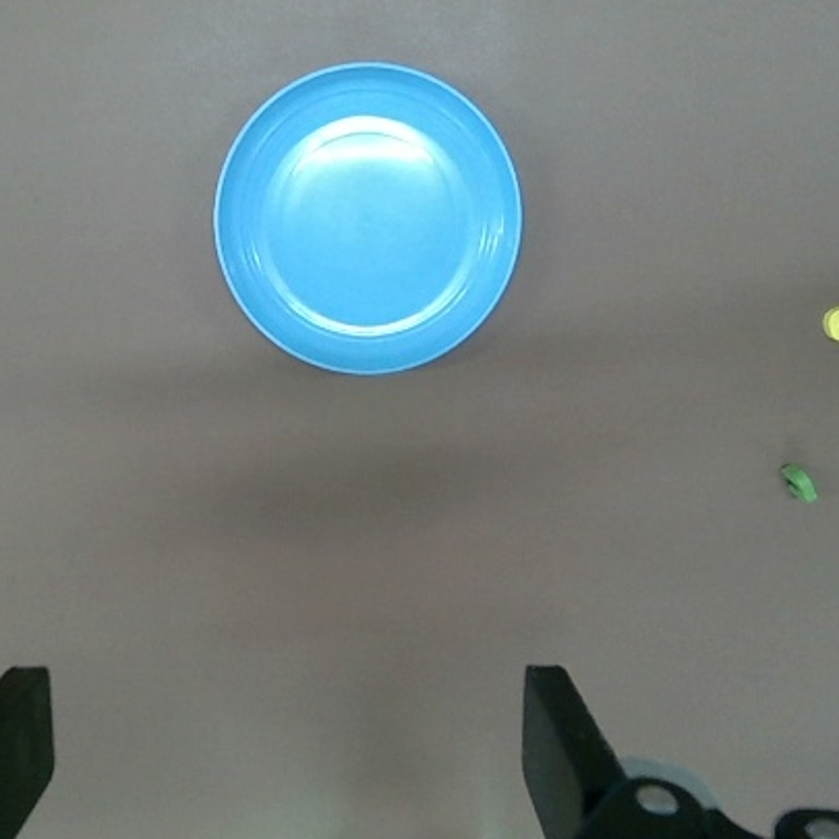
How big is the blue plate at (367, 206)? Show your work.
Actual size ~ 19.7 cm
Edge pixels: (368, 65), (368, 373)
Size in pixels = 373 - 65 = 308 px
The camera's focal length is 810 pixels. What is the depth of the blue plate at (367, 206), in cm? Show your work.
Distance from the camera = focal length * actual size / size in pixels = 810 * 19.7 / 308 = 51.8 cm
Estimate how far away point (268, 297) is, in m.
0.538
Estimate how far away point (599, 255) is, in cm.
54.4
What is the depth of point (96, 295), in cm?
55.2
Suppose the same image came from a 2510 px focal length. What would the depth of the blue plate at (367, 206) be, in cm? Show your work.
Distance from the camera = focal length * actual size / size in pixels = 2510 * 19.7 / 308 = 160.5 cm
